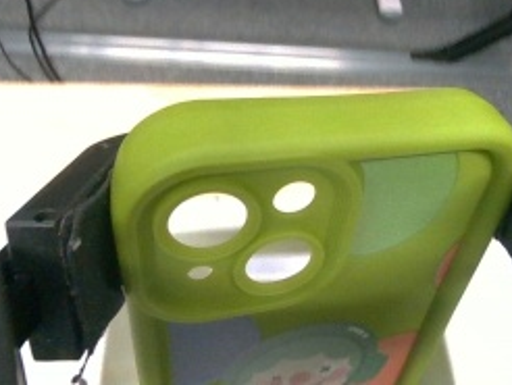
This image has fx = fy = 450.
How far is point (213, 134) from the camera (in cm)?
7.0
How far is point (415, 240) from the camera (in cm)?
8.6
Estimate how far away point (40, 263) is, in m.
0.066
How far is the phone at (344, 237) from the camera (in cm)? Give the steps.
Actual size ≈ 6.9 cm
Opposite edges: (115, 237), (490, 237)
Apparent size = 490 - 115 = 375 px
Depth = focal length × actual size / apparent size = 450 × 6.9 / 375 = 8.3 cm
